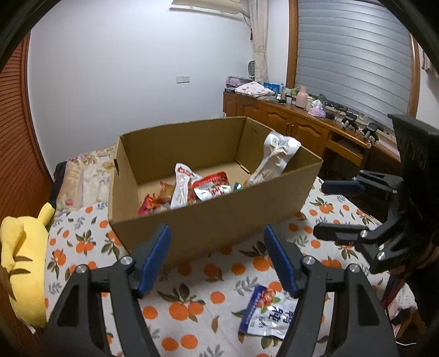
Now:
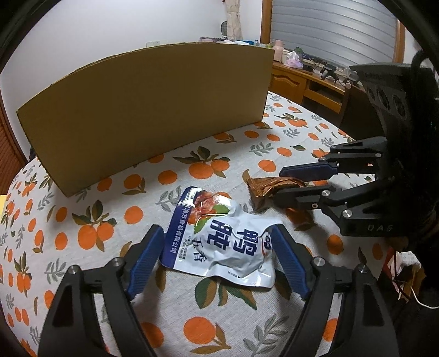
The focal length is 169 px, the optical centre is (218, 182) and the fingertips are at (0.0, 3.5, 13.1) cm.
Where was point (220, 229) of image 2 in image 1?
[276, 311]
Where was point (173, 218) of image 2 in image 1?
[249, 305]
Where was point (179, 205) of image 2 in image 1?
[252, 296]
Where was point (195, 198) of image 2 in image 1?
[261, 292]
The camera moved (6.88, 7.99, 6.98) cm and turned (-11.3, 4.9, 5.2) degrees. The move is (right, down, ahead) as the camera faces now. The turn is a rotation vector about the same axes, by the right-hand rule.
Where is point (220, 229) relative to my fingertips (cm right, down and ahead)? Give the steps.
In image 1: (276, 311)
Lens distortion: too large to triangulate
Depth by eye ≈ 10.9 cm
Right of the camera = (x − centre x) × depth ÷ focal length = (220 − 218) × 10.9 ÷ 169 = 0.1 cm
Down from the camera = (y − centre y) × depth ÷ focal length = (229 − 182) × 10.9 ÷ 169 = 3.0 cm
From the fingertips = (right, down, depth) − fingertips = (0.1, 3.0, 10.9) − (0.0, 3.5, 13.1) = (0.1, -0.5, -2.2) cm
Would the fingertips close on that exact spot? yes
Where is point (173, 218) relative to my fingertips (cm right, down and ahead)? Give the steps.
In image 1: (249, 305)
Lens distortion: too large to triangulate
Depth by eye ≈ 11.8 cm
Right of the camera = (x − centre x) × depth ÷ focal length = (173 − 218) × 11.8 ÷ 169 = -3.1 cm
Down from the camera = (y − centre y) × depth ÷ focal length = (218 − 182) × 11.8 ÷ 169 = 2.5 cm
From the fingertips = (right, down, depth) − fingertips = (-3.1, 2.5, 11.8) − (0.0, 3.5, 13.1) = (-3.1, -1.0, -1.3) cm
Would the fingertips close on that exact spot? maybe
